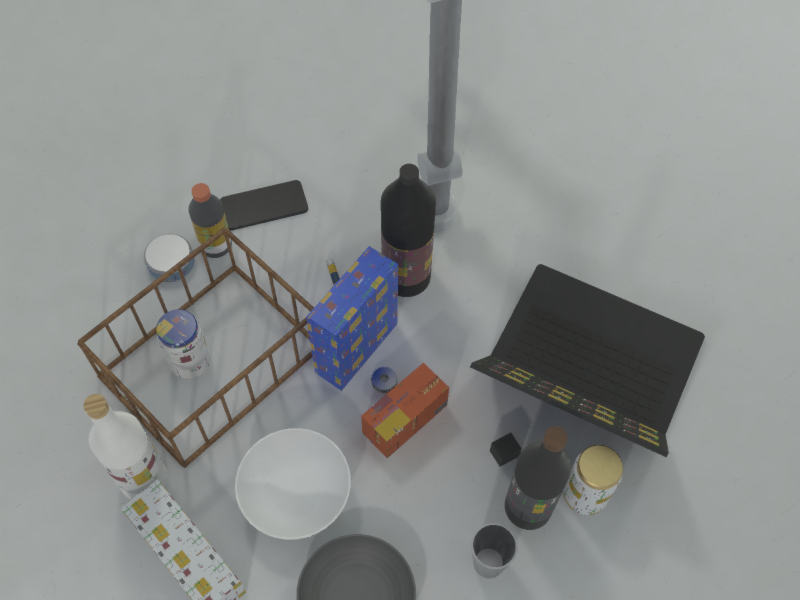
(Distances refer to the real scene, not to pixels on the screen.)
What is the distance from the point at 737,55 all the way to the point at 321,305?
1093 mm

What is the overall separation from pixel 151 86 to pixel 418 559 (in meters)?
1.079

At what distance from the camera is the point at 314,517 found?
155.6 cm

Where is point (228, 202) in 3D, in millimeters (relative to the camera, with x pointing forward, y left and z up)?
(1843, 318, 181)

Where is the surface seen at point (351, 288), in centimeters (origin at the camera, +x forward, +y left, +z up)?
(153.2, 7.5, 1.8)

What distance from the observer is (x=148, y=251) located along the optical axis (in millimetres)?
1758

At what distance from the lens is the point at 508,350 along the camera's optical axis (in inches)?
66.74

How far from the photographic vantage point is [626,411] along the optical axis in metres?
1.642

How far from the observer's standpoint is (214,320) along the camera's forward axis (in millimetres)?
1732

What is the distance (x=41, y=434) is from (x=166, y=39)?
2.862 ft

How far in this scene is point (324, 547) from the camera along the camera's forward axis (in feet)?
4.936

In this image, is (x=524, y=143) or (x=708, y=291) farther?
(x=524, y=143)

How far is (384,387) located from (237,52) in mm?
811

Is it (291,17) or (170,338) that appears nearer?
(170,338)

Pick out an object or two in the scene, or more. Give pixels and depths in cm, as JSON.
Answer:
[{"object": "can", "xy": [167, 256], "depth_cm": 175.3}, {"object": "laptop", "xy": [595, 357], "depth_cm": 168.9}]

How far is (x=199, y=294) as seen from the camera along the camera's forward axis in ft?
5.723

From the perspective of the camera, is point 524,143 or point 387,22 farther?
point 387,22

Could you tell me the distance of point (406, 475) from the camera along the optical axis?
1598mm
